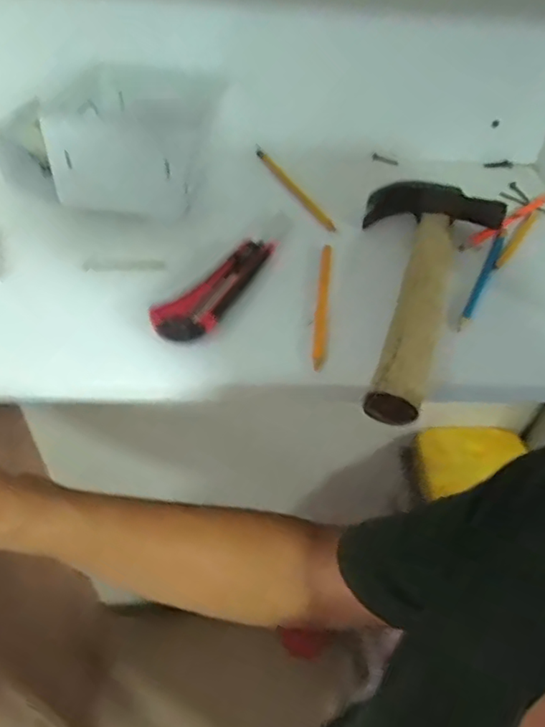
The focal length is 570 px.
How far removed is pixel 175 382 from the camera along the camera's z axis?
16.36 inches

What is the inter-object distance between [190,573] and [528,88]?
0.52 m

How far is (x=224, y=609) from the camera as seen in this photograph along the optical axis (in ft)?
1.41

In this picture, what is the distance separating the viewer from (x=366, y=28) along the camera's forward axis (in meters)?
0.50

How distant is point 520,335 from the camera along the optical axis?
1.513ft

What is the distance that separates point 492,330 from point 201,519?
269 millimetres

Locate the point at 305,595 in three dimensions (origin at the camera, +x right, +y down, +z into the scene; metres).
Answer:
(0.025, 0.175, 0.435)

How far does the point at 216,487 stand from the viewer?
114.9 cm

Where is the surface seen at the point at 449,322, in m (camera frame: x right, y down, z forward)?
(0.139, -0.032, 0.449)

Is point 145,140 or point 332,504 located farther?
point 332,504

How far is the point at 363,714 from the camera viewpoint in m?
0.47

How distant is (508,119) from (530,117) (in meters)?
0.02

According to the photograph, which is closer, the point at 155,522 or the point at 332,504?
the point at 155,522

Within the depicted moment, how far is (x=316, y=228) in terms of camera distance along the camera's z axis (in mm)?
534

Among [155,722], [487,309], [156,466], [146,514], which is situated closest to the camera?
[146,514]

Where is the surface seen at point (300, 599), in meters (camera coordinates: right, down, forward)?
(0.021, 0.179, 0.435)

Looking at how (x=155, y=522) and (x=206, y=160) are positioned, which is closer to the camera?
(x=155, y=522)

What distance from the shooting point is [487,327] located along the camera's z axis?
45.7cm

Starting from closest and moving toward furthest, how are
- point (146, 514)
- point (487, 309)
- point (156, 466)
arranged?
point (146, 514) < point (487, 309) < point (156, 466)

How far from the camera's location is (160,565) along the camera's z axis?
406mm

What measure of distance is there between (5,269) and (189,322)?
16.7 cm

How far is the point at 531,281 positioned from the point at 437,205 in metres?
0.11

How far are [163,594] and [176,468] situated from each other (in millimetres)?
709
